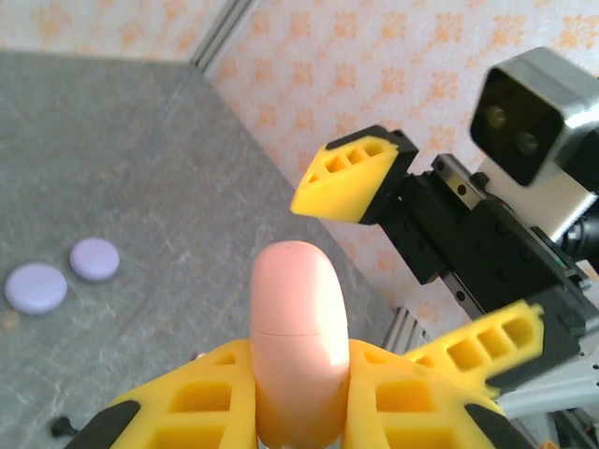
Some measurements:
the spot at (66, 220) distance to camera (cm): 42.0
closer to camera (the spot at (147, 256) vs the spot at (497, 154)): spot at (497, 154)
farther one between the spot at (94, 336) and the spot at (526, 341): spot at (94, 336)
